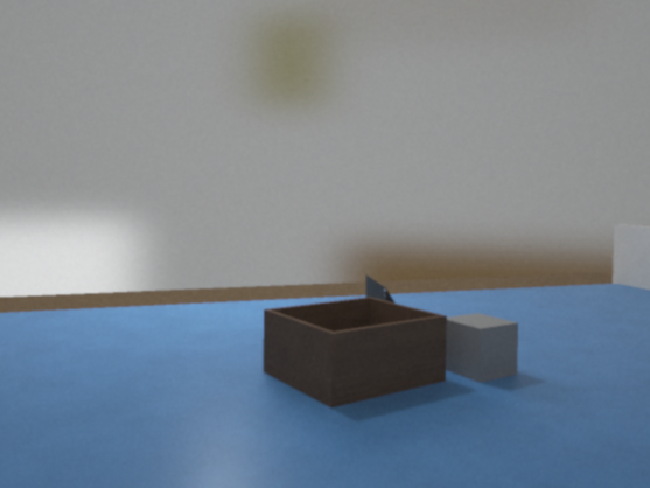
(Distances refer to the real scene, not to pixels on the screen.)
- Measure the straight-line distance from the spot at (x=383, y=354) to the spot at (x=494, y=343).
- 13.8 centimeters.
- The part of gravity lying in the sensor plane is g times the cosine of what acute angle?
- 6°.
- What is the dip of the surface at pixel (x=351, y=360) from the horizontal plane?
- 90°.
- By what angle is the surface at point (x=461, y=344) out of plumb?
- 0°.
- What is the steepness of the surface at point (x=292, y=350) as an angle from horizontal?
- 90°.
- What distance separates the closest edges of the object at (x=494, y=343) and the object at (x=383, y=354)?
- 2.8 centimeters.
